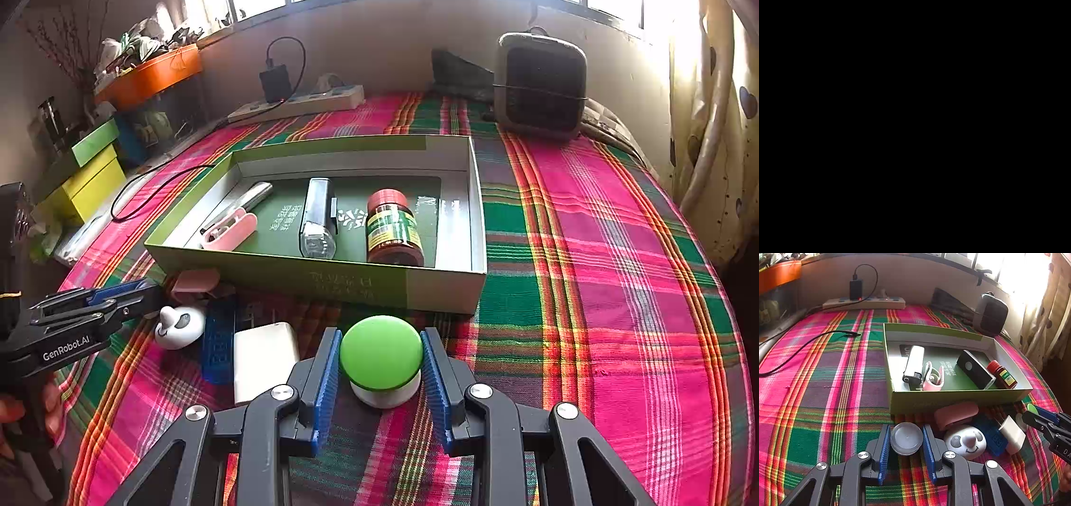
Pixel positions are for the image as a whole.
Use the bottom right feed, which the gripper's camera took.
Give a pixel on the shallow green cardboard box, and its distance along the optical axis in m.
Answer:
[950, 396], 0.132 m

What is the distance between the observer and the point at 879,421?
12.9 cm

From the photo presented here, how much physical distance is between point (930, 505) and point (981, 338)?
11.75 inches

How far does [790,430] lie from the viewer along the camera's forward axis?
0.095 m

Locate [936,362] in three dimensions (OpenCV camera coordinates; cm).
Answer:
(3.4, -2.8, 21.6)

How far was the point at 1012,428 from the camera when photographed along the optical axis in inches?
5.20

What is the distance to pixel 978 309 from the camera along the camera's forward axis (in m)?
0.365

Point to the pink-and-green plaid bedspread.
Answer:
(803,396)

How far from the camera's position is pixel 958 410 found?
0.132 m

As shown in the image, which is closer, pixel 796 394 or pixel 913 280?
pixel 796 394

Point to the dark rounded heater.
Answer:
(991, 313)

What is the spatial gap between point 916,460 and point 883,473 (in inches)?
2.09

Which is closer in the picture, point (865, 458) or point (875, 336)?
point (865, 458)

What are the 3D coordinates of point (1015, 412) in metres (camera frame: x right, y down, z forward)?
(0.164, 0.049, 0.179)

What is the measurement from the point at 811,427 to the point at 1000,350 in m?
0.346

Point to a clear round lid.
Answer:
(906, 438)

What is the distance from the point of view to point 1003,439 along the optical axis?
125 mm

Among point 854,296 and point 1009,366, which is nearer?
point 1009,366

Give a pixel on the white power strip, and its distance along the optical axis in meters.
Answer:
(864,303), 0.351 meters

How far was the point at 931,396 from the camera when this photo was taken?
12.5 cm

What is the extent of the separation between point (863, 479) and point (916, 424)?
86mm

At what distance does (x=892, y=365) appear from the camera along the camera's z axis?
190 millimetres
